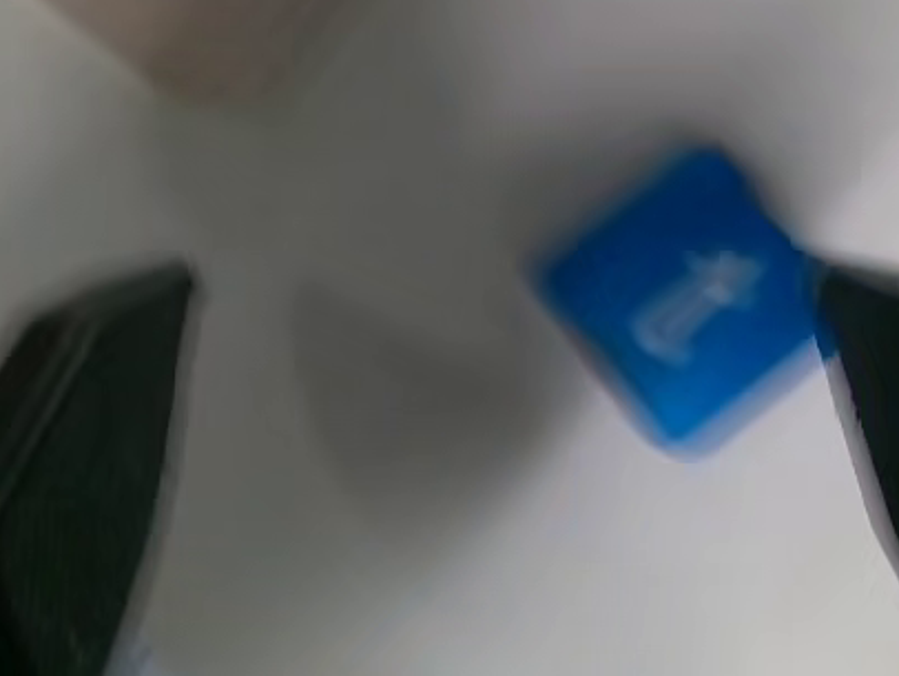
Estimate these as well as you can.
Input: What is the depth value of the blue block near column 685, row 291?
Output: 4.4 in, roughly.
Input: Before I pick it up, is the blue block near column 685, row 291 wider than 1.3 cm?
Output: Yes.
